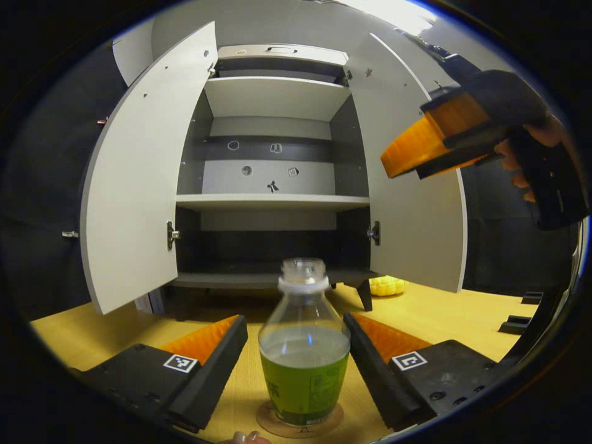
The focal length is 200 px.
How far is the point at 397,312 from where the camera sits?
425 millimetres

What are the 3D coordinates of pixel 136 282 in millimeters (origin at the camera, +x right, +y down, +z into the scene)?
(-248, 105, 219)

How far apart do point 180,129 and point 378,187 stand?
495mm

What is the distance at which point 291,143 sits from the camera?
72.2 cm

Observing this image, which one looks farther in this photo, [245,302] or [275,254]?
[275,254]

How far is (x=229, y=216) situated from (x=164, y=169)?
0.351 meters

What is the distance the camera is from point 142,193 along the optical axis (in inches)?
9.84

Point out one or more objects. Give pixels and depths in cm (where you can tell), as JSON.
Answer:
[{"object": "coaster", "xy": [299, 431]}, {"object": "bottle", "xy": [304, 351], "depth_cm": 9.1}]

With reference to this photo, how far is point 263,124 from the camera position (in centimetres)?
70.7

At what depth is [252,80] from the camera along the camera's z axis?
46.4 centimetres

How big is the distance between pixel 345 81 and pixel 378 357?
78.2 centimetres

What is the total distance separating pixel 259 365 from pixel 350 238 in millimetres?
465

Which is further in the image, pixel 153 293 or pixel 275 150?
pixel 275 150

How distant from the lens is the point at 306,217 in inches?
27.38

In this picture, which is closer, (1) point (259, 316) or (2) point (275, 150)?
(1) point (259, 316)

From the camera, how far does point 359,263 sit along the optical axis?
20.90 inches

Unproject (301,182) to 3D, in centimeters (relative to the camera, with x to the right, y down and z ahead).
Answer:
(2.0, -16.7, 72.6)

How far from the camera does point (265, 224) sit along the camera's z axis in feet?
2.221
